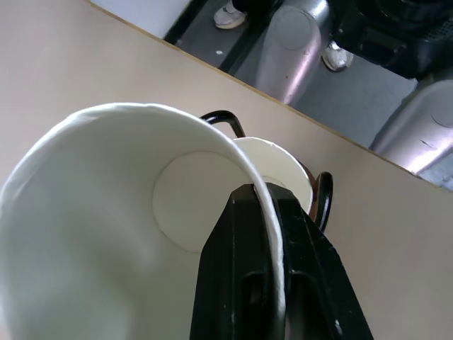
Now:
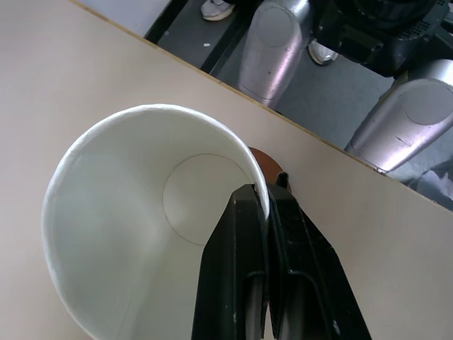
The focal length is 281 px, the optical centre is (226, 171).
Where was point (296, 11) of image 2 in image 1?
[315, 14]
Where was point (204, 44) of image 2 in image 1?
[216, 52]
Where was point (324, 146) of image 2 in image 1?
[350, 149]
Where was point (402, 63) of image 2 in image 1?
[427, 65]
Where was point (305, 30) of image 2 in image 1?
[324, 33]
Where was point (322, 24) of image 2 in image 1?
[342, 27]
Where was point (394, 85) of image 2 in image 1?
[418, 87]
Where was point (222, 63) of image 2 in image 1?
[235, 70]
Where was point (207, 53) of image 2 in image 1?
[221, 60]
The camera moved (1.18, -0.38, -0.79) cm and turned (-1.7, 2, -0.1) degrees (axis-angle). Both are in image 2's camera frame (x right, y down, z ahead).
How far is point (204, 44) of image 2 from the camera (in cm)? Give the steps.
Same point in image 1: (216, 52)
Lens distortion: small
With the camera's turn undone = (216, 52) rotated by (1.7, -2, 0.1) degrees = (206, 42)
Disparity in x = 206 - 204 = 2 px, too small to triangulate
Depth ~ 98.8 cm
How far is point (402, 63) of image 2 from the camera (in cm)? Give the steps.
Same point in image 1: (427, 65)
Lens distortion: small
With the camera's turn undone = (427, 65) rotated by (1.7, -2, 0.1) degrees = (415, 58)
Disparity in x = 415 - 402 = 13 px
Pixels from centre = 415 - 226 = 189 px
Depth = (focal length * move right - pixels from centre * move ahead) / disparity = (281 * 1.18 - 189 * (-0.79)) / 13 = (331.58 - (-149.31)) / 13 = 480.89 / 13 = 37.0 cm
